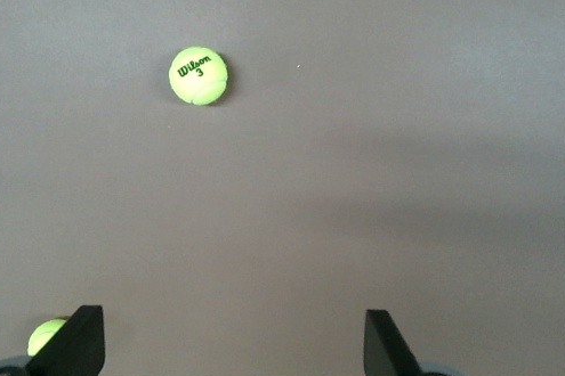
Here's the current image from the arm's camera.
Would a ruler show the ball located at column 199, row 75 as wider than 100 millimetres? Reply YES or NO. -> NO.
